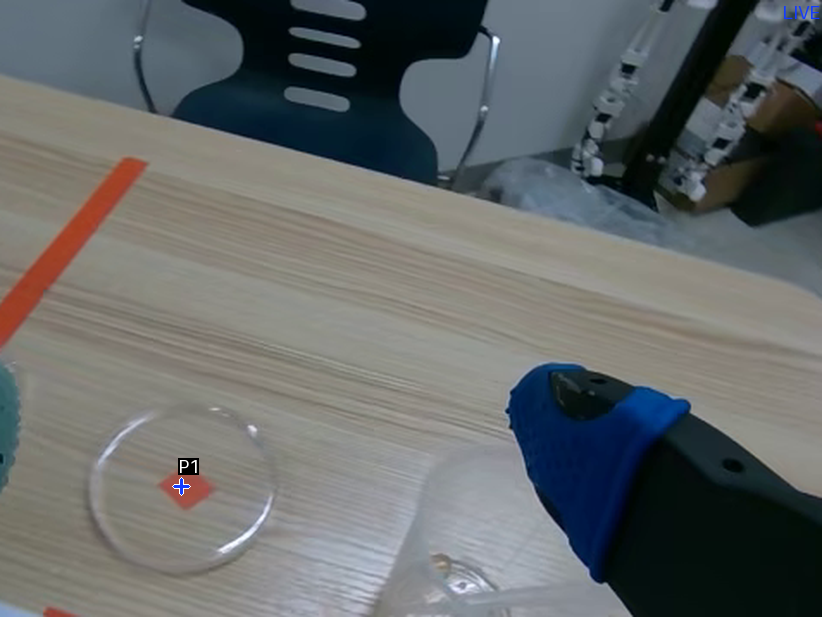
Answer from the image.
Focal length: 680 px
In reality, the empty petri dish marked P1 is 9.2 centimetres wide.
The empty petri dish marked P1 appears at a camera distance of 34.0 centimetres.
